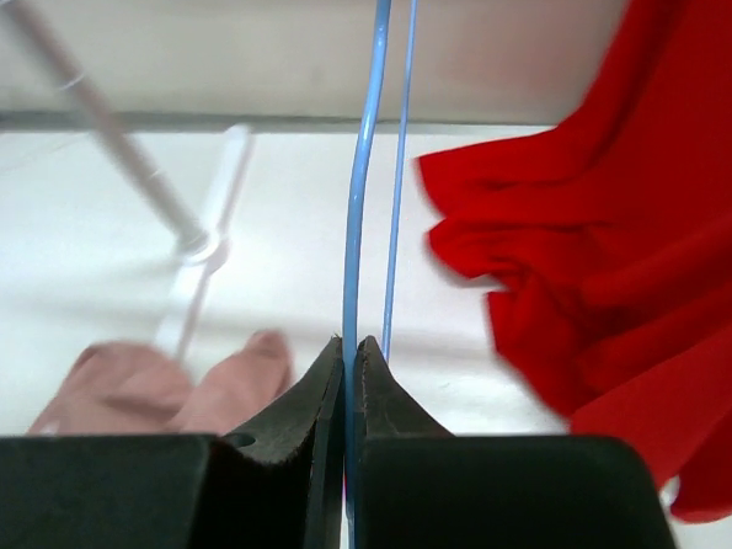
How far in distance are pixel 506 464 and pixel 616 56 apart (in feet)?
1.66

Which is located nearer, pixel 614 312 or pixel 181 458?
pixel 181 458

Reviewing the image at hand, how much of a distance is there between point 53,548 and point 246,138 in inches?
26.68

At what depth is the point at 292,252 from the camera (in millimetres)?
570

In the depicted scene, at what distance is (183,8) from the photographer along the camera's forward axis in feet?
1.90

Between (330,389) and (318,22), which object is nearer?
(330,389)

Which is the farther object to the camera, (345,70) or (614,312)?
(345,70)

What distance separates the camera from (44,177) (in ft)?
2.35

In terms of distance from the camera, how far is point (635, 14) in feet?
1.32

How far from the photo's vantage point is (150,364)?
1.665 feet

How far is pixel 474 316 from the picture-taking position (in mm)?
494

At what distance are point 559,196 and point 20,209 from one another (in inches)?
28.29

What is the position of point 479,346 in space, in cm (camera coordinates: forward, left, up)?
(47.7, -11.2, -7.1)

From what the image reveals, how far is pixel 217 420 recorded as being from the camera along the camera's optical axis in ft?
1.47

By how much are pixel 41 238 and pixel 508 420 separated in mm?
635

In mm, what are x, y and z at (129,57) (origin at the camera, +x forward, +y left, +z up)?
(664, 321, 296)

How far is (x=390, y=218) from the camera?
571 mm

